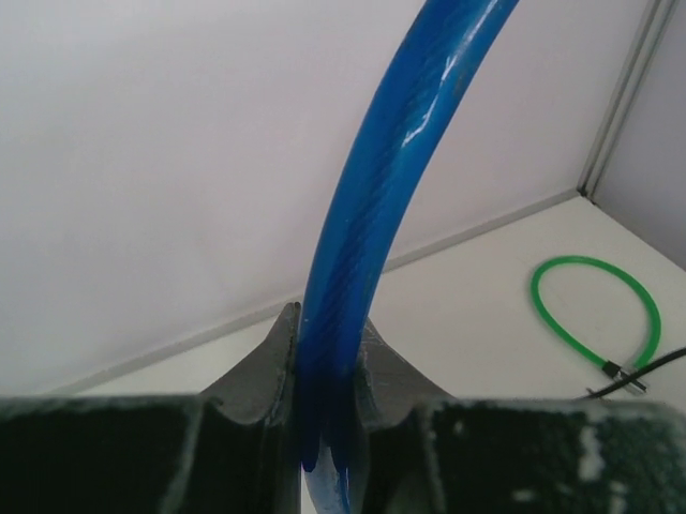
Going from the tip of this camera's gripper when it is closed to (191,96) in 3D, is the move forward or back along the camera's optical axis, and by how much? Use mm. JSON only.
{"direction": "forward", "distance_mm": 352}

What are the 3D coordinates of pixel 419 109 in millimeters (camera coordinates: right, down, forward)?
(12, -23, 73)

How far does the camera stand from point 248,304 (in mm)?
760

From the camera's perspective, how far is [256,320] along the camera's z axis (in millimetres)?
766

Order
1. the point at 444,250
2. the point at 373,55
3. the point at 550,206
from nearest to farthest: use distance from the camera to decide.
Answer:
1. the point at 373,55
2. the point at 444,250
3. the point at 550,206

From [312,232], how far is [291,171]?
124 millimetres

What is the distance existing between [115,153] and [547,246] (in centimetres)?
72.3

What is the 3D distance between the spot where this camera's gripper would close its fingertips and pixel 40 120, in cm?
45.0

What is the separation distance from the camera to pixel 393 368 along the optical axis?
0.091m

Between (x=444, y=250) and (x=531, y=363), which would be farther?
(x=444, y=250)

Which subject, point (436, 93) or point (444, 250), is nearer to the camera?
point (436, 93)

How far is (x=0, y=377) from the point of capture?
2.078 feet

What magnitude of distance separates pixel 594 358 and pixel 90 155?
2.354ft

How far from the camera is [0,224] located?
1.628 ft

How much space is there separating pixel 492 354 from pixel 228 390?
0.677 meters

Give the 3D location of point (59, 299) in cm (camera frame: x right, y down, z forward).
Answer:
(-37.3, 5.6, 59.2)

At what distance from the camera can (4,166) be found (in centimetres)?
46.2

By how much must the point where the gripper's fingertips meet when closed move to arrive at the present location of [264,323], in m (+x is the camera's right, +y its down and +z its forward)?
(-0.126, 0.093, 0.611)

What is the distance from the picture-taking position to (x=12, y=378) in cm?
64.2

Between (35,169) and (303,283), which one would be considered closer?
(35,169)

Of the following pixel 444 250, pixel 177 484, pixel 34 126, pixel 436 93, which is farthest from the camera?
pixel 444 250

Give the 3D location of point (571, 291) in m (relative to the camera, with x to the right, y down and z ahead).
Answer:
(0.380, 0.058, 0.773)

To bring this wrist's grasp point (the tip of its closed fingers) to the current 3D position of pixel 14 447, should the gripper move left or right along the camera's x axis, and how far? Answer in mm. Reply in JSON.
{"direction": "left", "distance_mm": 18}

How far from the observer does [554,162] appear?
2.884 feet

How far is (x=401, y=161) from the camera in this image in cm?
7.5

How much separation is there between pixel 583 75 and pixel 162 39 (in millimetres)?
655

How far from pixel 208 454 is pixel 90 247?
0.606 metres
